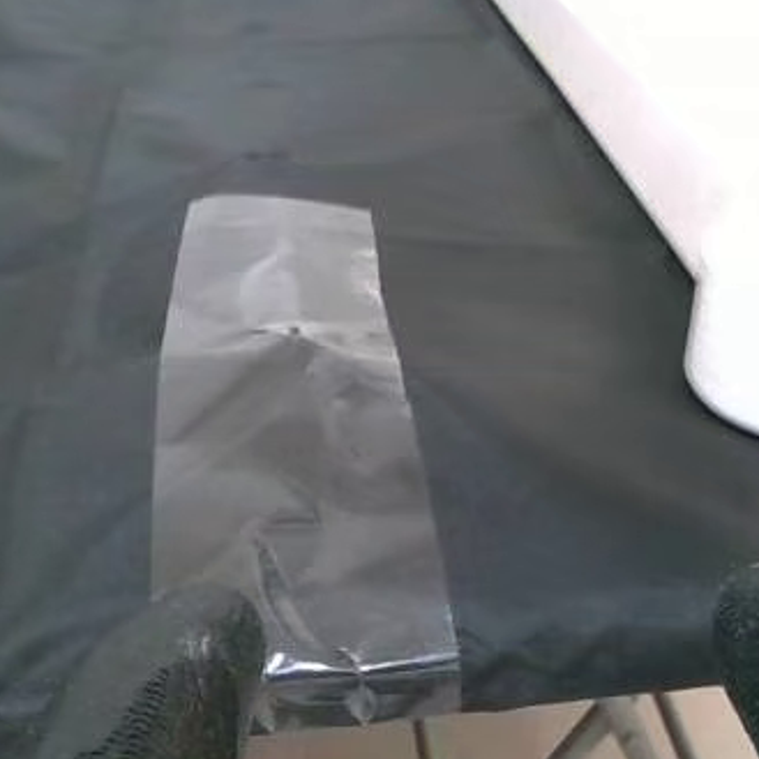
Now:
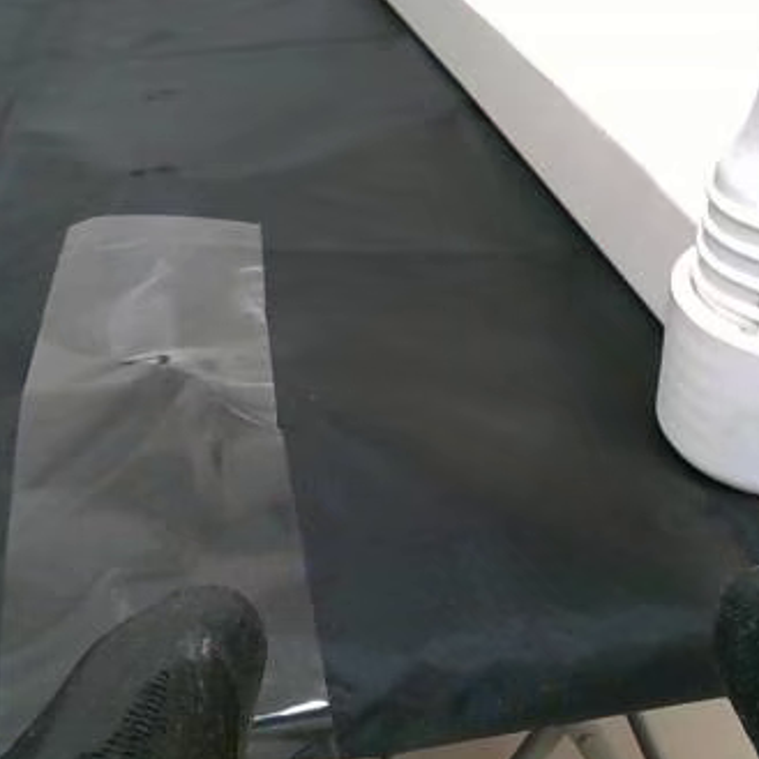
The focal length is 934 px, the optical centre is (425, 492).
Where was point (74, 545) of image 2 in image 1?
[215, 497]
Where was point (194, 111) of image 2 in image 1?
[300, 101]
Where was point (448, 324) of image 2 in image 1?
[558, 311]
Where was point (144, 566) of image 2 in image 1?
[282, 519]
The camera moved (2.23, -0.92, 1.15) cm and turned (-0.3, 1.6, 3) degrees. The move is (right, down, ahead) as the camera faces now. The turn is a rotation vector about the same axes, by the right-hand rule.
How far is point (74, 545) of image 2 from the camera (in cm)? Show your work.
Match in image 1: (215, 497)
Lens distortion: small
With the camera's turn undone = (215, 497) rotated by (0.3, -1.6, -3) degrees = (188, 504)
Shift in x = 188 − 74 = 114 px
Pixels from centre = 188 − 425 = -237 px
Depth = (focal length × move right − pixels from centre × move ahead) / shift = (934 × 2.23 − (-237) × 1.15) / 114 = (2082.82 − (-272.55)) / 114 = 2355.37 / 114 = 20.7 cm
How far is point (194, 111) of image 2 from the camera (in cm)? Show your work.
Match in image 1: (300, 101)
Lens distortion: small
With the camera's turn undone = (300, 101) rotated by (0.3, -1.6, -3) degrees = (252, 101)
Shift in x = 252 − 194 = 58 px
Pixels from centre = 252 − 425 = -173 px
Depth = (focal length × move right − pixels from centre × move ahead) / shift = (934 × 2.23 − (-173) × 1.15) / 58 = (2082.82 − (-198.95)) / 58 = 2281.77 / 58 = 39.3 cm
